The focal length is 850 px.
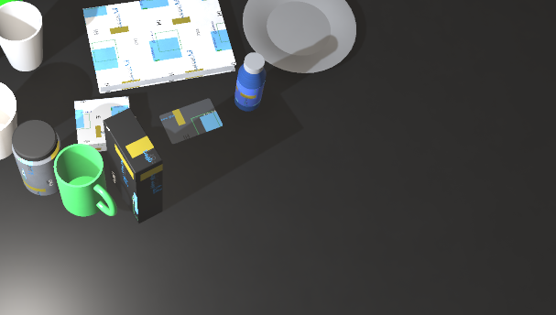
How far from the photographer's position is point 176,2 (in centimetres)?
140.3

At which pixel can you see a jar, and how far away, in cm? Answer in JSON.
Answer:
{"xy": [37, 155], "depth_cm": 113.9}

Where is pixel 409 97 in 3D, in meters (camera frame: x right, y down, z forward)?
(0.217, -0.099, 1.402)

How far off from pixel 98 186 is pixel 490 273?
1.944ft

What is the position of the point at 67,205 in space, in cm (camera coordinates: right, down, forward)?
(-30.2, 6.9, 122.8)

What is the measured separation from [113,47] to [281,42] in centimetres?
27.5

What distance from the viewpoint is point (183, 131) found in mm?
1324

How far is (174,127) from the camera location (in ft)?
4.347

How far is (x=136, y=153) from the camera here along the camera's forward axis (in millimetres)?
1102

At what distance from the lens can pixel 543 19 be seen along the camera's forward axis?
150.5 cm

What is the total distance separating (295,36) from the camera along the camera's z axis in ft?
4.663

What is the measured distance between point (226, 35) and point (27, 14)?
311mm

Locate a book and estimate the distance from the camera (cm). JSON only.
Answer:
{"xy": [158, 40], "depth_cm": 136.7}

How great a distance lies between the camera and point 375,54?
1430mm

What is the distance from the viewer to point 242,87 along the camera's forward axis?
51.00 inches

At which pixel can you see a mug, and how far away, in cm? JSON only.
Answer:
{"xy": [81, 171], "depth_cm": 125.4}

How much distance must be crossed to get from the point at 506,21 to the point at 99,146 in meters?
0.737
